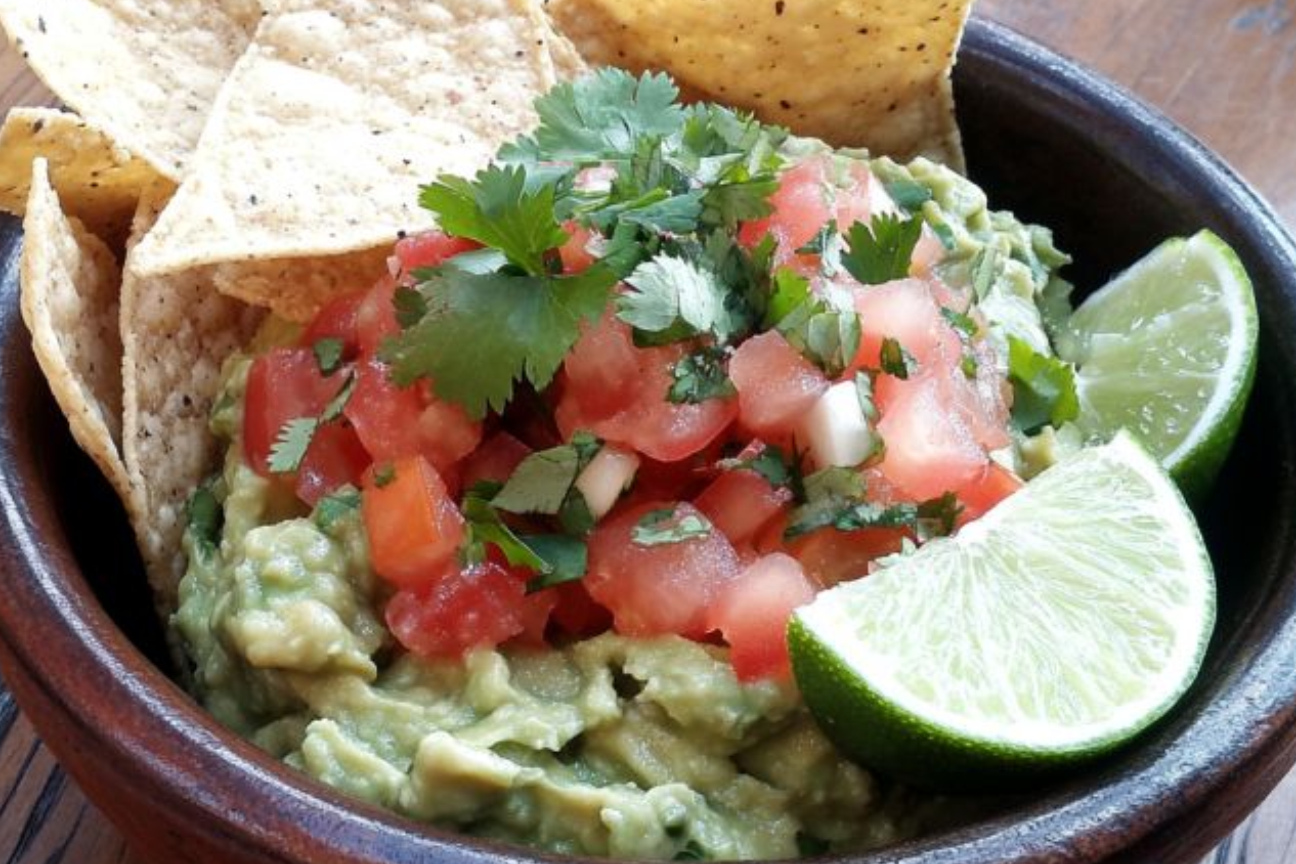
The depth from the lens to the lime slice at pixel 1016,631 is 7.4 inches.
